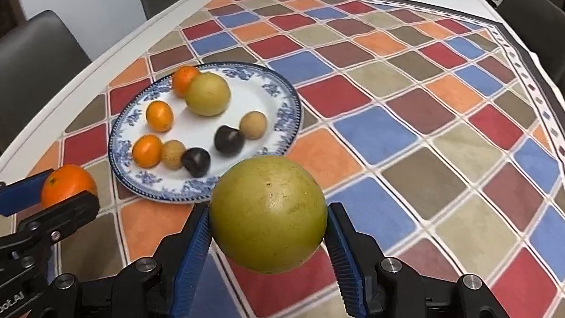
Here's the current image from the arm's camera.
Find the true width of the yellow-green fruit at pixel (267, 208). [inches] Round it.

About 2 in

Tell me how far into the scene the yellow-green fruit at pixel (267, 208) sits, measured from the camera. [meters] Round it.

About 0.10 m

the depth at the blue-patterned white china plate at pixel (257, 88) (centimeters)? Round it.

About 34 cm

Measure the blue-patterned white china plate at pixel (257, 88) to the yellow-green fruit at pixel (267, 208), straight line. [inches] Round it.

About 10 in

